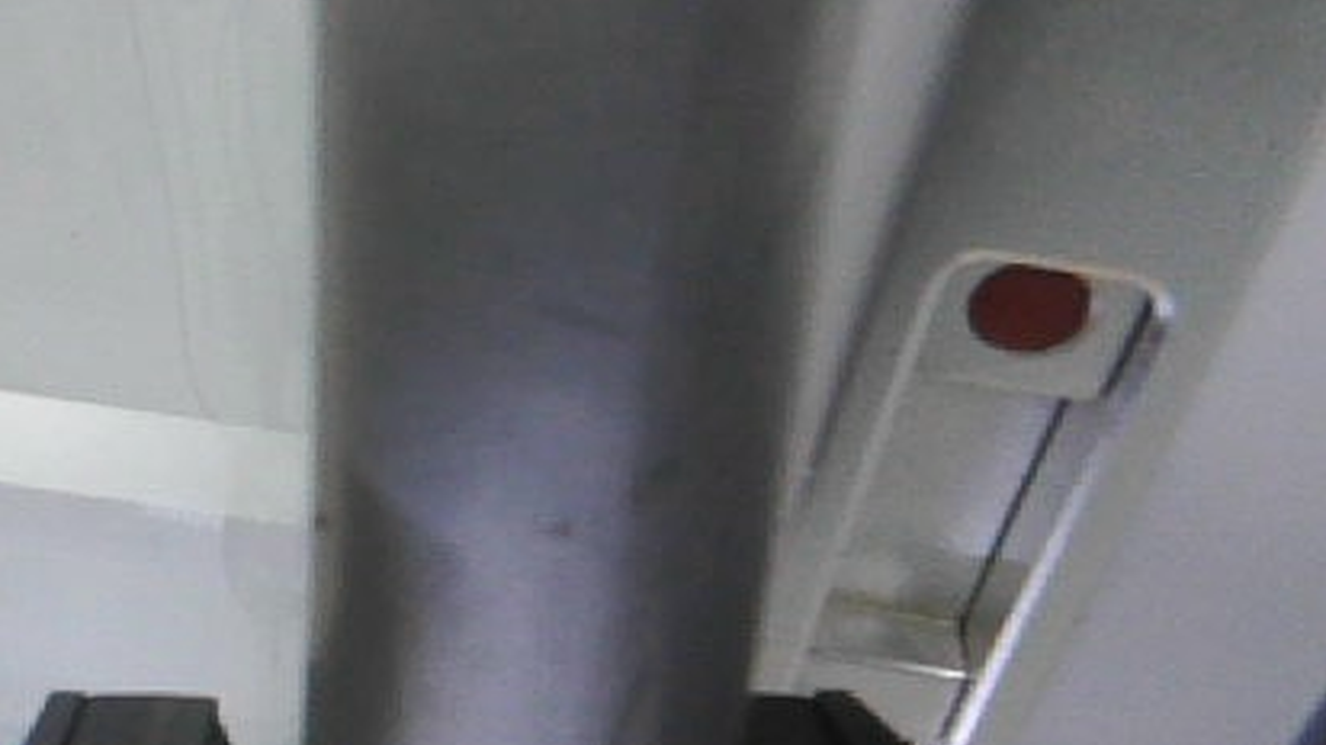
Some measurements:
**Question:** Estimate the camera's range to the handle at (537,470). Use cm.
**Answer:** The camera is 7.0 cm from the handle at (537,470).

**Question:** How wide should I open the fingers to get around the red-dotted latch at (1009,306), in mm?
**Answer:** 24 mm

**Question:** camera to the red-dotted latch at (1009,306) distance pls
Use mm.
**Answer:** Maybe 190 mm.

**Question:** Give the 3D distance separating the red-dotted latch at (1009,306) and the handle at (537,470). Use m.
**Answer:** 0.136 m

